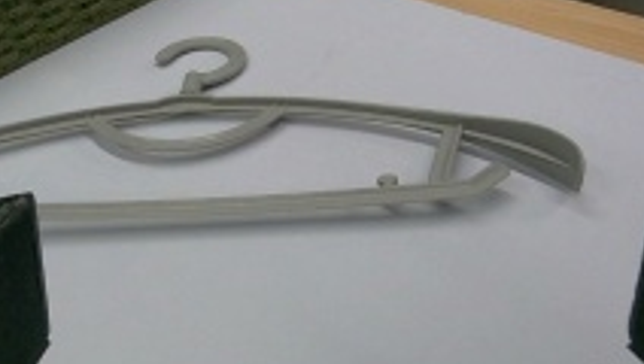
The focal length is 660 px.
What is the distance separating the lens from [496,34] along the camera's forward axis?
454 millimetres

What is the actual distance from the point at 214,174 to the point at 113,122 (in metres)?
0.084

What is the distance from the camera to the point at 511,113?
0.387 m

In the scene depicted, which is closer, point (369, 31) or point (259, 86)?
point (259, 86)

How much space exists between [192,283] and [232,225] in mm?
40

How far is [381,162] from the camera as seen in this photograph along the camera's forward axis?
1.189 feet

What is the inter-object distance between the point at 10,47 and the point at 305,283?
0.962 ft

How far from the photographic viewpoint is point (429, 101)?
1.316 ft

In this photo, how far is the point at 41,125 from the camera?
15.51 inches

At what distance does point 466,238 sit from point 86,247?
0.187 metres

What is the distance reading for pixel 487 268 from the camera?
0.996 feet

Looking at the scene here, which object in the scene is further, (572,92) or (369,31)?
(369,31)

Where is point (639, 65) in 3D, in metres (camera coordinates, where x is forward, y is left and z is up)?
(0.416, -0.193, 0.072)

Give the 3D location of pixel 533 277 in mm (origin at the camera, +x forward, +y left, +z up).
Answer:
(298, -93, -42)

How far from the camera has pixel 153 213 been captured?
334 millimetres

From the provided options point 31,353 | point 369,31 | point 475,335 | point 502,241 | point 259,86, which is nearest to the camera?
point 31,353

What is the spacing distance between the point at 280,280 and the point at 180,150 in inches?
4.38

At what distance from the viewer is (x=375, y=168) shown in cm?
35.9

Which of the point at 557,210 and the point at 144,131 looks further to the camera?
the point at 144,131

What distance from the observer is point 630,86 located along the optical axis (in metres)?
0.401

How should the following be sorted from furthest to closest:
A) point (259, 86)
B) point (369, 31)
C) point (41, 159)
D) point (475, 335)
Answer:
point (369, 31) → point (259, 86) → point (41, 159) → point (475, 335)

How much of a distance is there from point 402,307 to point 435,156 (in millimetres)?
97

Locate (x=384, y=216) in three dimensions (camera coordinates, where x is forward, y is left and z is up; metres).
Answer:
(0.332, -0.030, -0.017)
